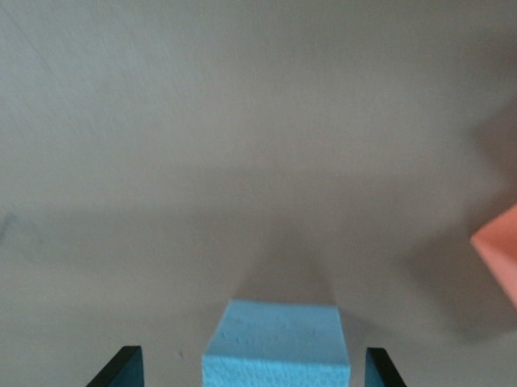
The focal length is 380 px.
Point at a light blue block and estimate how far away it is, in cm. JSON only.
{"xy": [276, 361], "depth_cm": 14.7}
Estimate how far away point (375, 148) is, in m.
0.183
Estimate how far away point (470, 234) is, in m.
0.191
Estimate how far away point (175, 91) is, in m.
0.186
